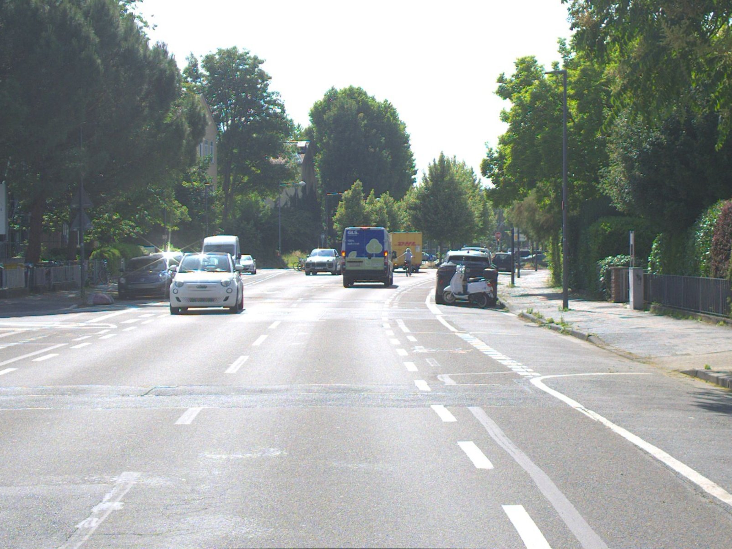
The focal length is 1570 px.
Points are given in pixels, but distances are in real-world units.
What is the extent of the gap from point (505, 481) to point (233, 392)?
6808 millimetres

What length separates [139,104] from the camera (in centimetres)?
5315

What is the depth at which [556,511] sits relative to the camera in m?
9.00

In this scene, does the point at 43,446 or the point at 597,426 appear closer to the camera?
the point at 43,446

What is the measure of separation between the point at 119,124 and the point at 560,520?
47178mm

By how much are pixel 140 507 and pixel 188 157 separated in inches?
1941

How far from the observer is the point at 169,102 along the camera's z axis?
5685cm

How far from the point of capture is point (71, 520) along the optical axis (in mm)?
8517

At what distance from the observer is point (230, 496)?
30.4 feet

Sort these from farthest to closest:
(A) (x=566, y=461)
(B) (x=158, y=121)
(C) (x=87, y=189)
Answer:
(C) (x=87, y=189) > (B) (x=158, y=121) > (A) (x=566, y=461)

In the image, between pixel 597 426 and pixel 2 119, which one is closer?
pixel 597 426

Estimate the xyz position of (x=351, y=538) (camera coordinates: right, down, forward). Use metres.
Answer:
(-0.08, 1.34, 8.03)

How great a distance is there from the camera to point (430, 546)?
7874 mm

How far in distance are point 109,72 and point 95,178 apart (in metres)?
4.06

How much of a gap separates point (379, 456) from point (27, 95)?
38226mm

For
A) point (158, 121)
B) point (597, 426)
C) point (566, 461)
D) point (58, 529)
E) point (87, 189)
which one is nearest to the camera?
point (58, 529)

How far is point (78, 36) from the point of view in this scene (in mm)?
49187

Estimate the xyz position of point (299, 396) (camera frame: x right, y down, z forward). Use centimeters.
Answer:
(-68, 125, 1607)

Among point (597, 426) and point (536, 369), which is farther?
point (536, 369)

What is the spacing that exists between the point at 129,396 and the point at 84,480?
6093 millimetres

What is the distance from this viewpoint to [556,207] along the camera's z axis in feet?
192

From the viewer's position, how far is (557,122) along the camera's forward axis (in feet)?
173

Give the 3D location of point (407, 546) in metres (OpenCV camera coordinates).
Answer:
(0.21, 1.35, 7.85)
